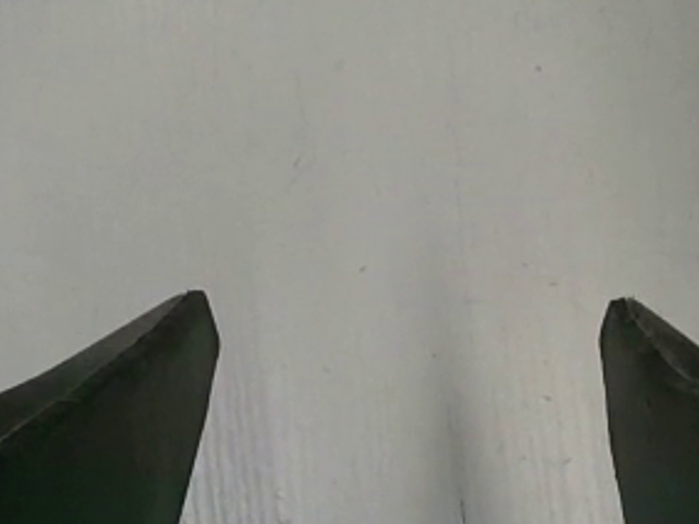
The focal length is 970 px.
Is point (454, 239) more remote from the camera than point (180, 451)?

yes

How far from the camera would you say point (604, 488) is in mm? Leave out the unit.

280

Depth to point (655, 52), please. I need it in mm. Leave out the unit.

304

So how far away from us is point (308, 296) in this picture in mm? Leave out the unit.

299

